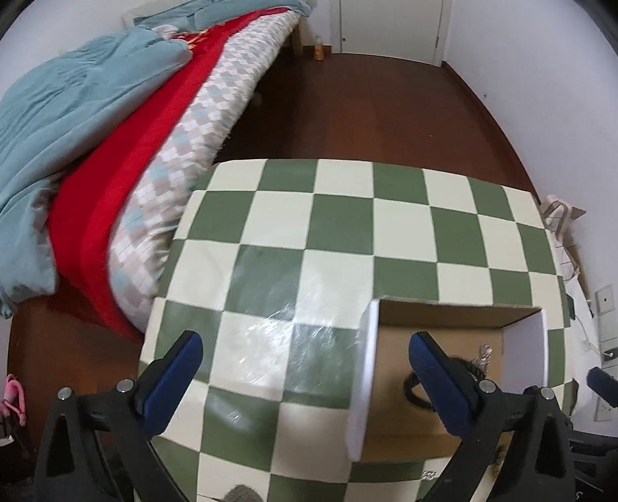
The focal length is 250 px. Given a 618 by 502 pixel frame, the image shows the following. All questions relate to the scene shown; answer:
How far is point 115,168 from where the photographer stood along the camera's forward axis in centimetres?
30.7

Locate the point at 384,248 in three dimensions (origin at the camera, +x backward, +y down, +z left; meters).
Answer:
(-0.269, -0.003, -0.083)

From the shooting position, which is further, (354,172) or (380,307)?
(354,172)

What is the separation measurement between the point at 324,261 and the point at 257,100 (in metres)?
1.284

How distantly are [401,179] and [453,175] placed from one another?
9.1cm

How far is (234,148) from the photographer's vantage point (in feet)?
3.363

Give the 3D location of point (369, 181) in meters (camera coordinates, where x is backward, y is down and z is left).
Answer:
(-0.314, -0.092, -0.079)

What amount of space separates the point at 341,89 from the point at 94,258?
1461mm

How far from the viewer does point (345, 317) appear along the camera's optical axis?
0.778 ft

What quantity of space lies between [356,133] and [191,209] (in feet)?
3.064

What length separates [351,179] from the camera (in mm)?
317

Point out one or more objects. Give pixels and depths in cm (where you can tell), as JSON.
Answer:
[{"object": "bed", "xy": [98, 146]}, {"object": "box", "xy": [396, 391], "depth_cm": 19.9}]

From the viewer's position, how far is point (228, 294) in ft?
0.835

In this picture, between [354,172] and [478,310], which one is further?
[354,172]

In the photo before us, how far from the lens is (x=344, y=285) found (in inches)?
9.95

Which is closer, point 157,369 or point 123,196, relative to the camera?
point 157,369

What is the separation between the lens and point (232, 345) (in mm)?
229

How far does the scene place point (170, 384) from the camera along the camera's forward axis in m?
0.071
